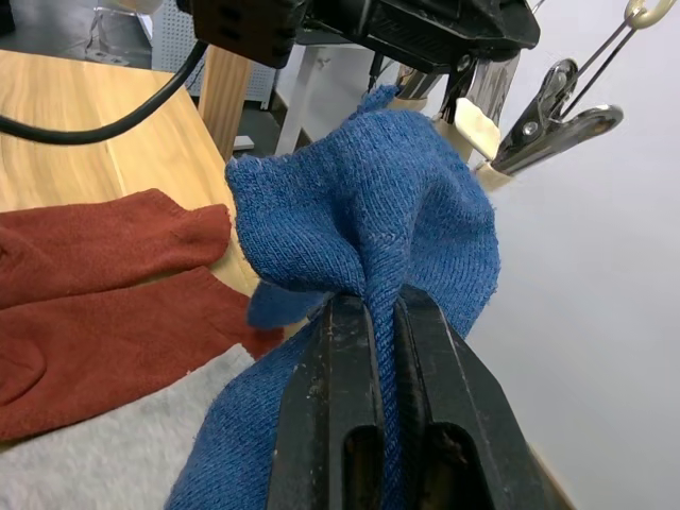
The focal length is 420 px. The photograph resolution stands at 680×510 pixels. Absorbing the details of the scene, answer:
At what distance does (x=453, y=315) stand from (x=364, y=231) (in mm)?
35

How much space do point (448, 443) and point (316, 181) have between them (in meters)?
0.064

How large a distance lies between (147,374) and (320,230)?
19.1cm

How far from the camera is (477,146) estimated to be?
13.0cm

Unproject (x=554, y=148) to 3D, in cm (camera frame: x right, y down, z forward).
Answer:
(8.0, -3.9, 15.3)

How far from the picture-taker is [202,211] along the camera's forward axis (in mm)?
342

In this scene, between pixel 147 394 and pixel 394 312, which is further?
pixel 147 394

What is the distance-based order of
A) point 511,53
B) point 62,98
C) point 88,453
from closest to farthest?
point 511,53
point 88,453
point 62,98

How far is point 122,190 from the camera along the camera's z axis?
346 mm

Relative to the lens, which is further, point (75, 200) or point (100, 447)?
point (75, 200)

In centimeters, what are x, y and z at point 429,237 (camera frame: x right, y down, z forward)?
(2.3, -0.4, 10.8)

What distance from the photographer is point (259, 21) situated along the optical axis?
0.365 ft

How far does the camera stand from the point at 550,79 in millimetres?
143

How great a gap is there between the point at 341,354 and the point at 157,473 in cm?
19.0

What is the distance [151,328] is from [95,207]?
12.0 centimetres

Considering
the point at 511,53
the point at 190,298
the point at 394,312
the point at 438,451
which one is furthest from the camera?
the point at 190,298

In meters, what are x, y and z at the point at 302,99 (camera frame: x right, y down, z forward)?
(-0.101, -0.413, 1.121)

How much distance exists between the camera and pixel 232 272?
32.6 centimetres

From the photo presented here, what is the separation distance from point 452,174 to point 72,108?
0.427 metres

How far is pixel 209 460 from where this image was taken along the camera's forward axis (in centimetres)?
9.1

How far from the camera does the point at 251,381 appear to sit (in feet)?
0.335

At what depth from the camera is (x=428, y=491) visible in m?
0.064

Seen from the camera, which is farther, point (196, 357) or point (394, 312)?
point (196, 357)
